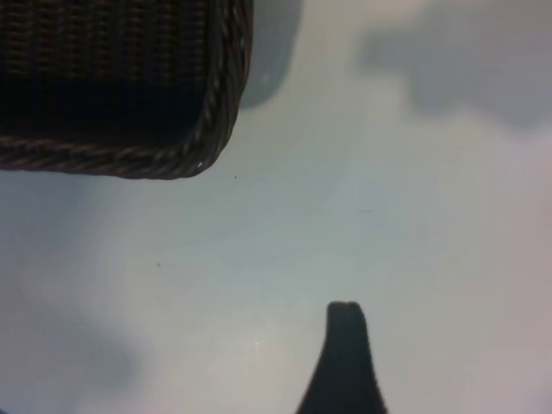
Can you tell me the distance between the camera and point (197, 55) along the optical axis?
0.308 metres

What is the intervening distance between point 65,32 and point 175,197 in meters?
0.140

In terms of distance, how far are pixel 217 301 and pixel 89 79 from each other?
18.4 cm

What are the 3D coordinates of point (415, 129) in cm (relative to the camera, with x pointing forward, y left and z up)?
(29.0, -8.9, 4.4)

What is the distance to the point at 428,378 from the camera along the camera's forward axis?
305 millimetres

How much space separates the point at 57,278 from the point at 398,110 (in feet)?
0.915

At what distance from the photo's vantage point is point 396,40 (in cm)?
29.4

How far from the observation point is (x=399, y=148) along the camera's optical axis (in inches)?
11.54

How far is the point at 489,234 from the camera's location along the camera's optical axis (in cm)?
28.5

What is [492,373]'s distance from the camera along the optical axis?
298 mm

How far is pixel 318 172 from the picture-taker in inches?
12.04

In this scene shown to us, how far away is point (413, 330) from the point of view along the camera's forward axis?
30.4 cm

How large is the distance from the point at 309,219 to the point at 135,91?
152 millimetres

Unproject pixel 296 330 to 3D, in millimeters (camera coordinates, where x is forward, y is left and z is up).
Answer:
(317, -12, -95)

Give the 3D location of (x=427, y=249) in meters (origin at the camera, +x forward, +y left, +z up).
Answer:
(0.292, -0.098, -0.034)

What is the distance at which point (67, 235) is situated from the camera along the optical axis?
0.338m

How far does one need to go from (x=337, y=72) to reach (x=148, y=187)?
15.9cm

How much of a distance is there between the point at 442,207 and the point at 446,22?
0.121 meters
